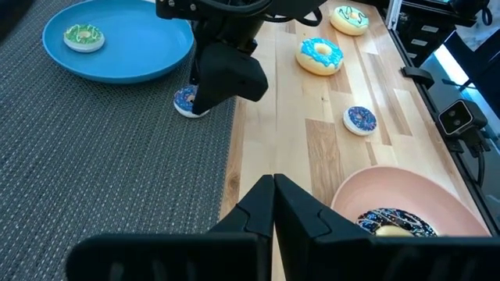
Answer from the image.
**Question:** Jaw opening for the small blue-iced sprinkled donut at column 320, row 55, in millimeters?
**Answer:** 79 millimeters

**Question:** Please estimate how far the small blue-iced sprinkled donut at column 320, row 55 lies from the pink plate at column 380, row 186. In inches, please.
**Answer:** 9.4 inches

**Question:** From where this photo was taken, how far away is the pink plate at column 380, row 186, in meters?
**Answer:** 0.317 meters

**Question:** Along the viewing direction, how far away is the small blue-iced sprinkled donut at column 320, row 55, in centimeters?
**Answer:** 43.0 centimeters

